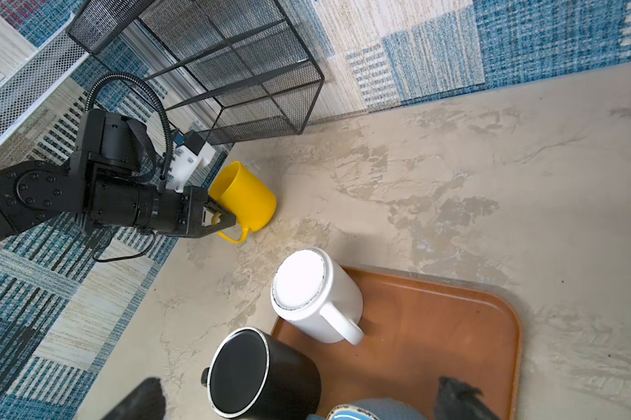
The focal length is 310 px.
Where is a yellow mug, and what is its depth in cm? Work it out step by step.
Position in the image: (239, 191)
Endpoints: (213, 181), (260, 228)
Span in pixels = sqrt((260 - 213)**2 + (228 - 181)**2) = 66 px
Actual span ~ 11.4 cm
Distance = focal length * actual span / span in pixels = 310 * 11.4 / 66 = 53.5 cm
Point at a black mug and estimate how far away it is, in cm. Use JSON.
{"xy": [261, 380], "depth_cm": 28.0}
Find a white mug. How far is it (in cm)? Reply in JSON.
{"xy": [315, 293], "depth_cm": 31.6}
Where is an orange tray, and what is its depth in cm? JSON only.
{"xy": [437, 329], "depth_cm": 31.0}
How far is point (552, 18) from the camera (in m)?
0.369
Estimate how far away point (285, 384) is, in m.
0.298
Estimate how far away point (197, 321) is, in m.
0.533
